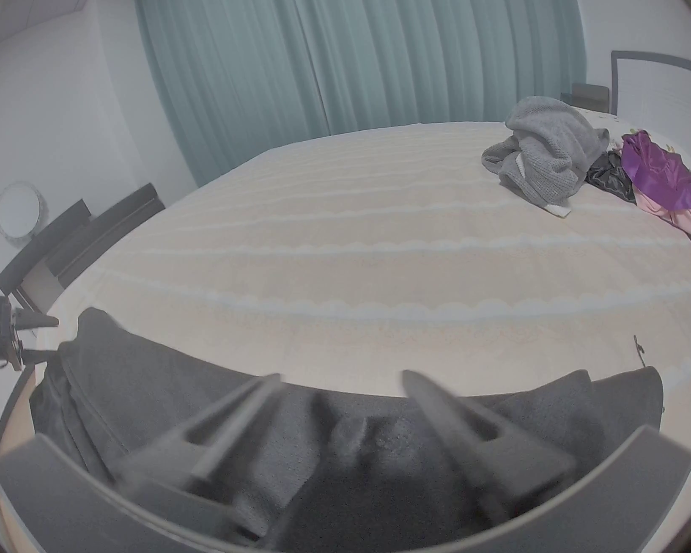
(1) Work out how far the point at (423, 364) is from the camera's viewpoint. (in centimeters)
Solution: 11.9 centimeters
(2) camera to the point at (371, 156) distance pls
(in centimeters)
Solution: 48.1 centimeters
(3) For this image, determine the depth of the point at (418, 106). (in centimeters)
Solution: 104.2 centimeters
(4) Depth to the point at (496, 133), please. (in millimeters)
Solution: 535 millimeters
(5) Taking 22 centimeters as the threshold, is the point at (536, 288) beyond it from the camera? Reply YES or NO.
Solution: NO
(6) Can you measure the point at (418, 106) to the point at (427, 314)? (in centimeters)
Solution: 140.5 centimeters
